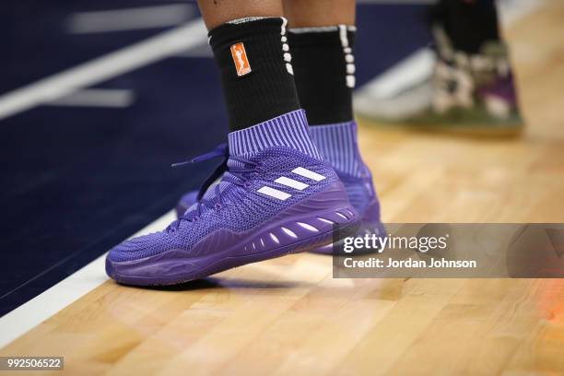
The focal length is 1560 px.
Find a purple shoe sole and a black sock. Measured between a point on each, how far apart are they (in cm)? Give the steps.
Purple shoe sole: pixel (246, 244), depth ≈ 182.0 cm
Black sock: pixel (255, 70), depth ≈ 180.5 cm
Difference in the image plane ≈ 20.2 cm
Depth difference = 182.0 − 180.5 = 1.5 cm
Total distance = √(difference in the image plane² + depth difference²) = √(20.2² + 1.5²) = 20.3 cm
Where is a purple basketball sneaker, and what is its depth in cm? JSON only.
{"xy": [246, 210], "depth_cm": 181.8}
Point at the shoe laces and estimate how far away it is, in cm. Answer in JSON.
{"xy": [220, 170], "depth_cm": 189.1}
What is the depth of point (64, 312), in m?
1.790
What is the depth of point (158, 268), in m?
1.843
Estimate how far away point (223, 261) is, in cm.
183.1
